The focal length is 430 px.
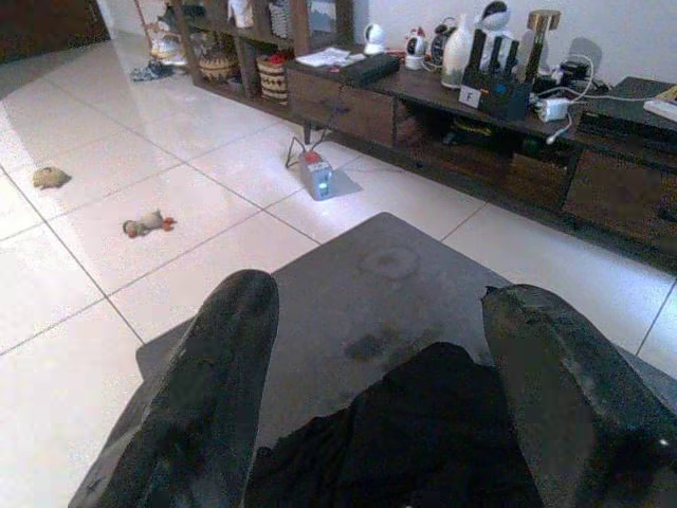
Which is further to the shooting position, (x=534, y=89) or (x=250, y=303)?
(x=534, y=89)

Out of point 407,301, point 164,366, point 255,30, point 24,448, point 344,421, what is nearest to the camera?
point 164,366

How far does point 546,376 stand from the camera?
0.074 meters

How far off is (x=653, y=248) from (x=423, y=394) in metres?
0.897

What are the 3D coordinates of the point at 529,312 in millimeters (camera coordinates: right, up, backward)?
(36, -11, -82)

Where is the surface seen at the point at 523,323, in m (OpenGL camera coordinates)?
(0.035, -0.013, -0.083)

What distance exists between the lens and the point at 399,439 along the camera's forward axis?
1.380 ft

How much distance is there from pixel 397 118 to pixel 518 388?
4.507 ft

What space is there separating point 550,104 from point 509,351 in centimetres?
119.0

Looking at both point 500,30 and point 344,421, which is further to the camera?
point 500,30

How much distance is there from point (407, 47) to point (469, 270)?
1.073 metres

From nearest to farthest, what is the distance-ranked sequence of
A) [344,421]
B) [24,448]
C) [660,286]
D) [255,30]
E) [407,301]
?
1. [344,421]
2. [407,301]
3. [24,448]
4. [660,286]
5. [255,30]

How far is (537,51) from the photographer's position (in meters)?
1.170

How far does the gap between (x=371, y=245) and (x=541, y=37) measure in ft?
3.047

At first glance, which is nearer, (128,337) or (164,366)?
(164,366)

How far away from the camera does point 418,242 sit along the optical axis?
74.6 cm

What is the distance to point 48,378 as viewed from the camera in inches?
39.38

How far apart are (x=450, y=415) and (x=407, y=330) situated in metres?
0.185

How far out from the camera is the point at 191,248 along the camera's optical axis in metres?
1.344

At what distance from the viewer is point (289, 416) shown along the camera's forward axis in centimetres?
51.7

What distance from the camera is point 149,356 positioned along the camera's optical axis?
1.926ft

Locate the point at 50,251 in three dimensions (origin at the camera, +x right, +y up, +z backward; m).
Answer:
(-0.943, 0.013, -1.365)

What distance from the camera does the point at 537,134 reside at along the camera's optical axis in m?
1.078
